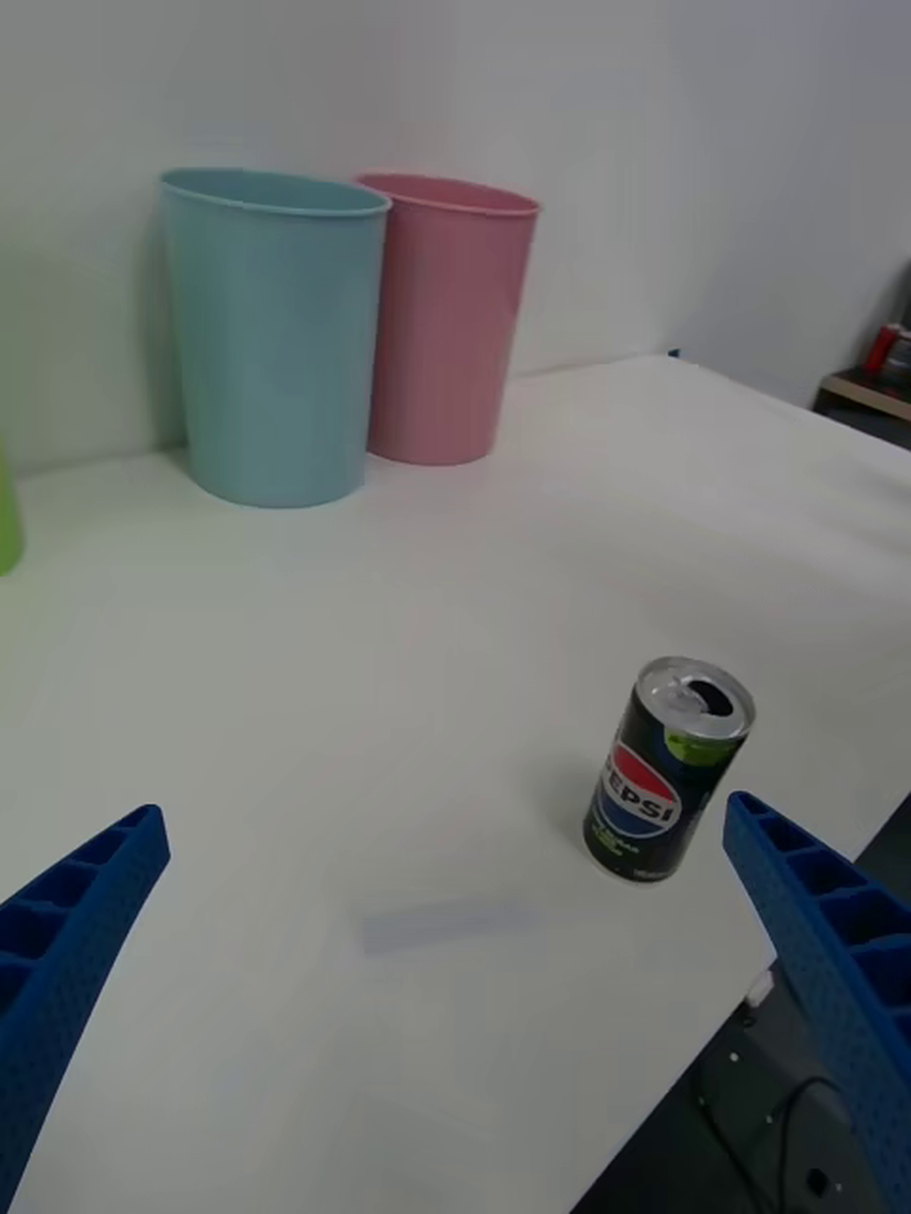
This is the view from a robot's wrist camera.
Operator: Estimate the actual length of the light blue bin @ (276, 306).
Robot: 26.8 centimetres
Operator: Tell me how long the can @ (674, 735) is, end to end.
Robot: 11.0 centimetres
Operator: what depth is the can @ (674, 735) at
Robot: 30.8 centimetres
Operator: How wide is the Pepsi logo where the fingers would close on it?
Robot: 3.7 centimetres
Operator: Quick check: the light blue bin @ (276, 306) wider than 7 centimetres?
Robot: yep
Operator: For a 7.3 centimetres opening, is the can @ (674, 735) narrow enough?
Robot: yep
